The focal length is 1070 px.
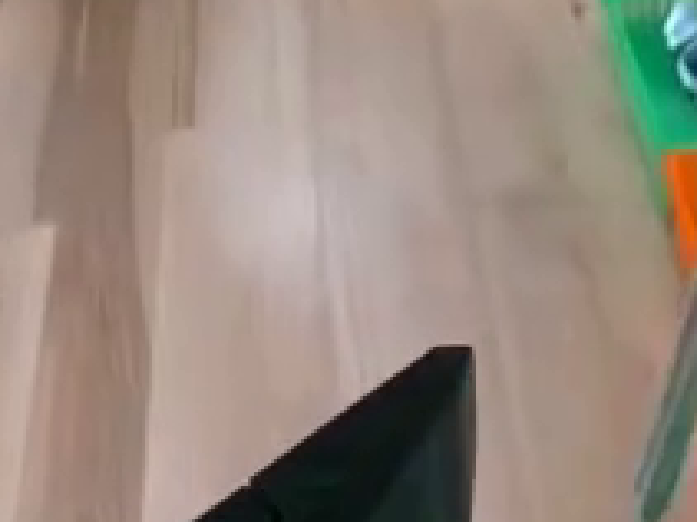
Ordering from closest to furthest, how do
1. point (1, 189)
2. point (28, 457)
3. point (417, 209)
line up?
point (28, 457)
point (417, 209)
point (1, 189)

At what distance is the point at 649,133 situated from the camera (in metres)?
0.418

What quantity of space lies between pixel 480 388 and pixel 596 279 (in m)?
0.070

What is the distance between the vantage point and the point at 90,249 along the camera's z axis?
48.0cm

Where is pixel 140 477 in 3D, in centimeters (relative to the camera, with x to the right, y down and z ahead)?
(-7.1, 7.7, 41.1)

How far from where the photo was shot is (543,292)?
1.435 feet

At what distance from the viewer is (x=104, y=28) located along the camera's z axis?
0.568m

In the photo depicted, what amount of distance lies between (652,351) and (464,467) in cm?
33.5

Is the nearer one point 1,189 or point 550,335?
point 550,335

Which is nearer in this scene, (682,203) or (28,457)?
(682,203)

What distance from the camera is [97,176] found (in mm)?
506

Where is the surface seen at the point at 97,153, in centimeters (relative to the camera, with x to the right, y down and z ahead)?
(-10.9, -4.9, 51.4)

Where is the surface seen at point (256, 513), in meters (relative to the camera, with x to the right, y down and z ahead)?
(-0.006, 0.017, 0.074)

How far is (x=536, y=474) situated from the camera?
15.31 inches

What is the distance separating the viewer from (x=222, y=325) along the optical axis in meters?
0.448

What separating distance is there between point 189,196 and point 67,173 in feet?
0.190

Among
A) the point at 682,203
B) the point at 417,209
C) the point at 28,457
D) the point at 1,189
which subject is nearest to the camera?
the point at 682,203

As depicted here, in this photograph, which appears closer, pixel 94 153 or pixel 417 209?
pixel 417 209

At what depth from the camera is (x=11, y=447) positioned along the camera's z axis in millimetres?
426

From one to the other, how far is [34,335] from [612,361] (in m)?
0.227

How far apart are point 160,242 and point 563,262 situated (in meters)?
0.171

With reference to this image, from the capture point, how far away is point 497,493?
38.7 centimetres

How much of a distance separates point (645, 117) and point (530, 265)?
0.080 metres
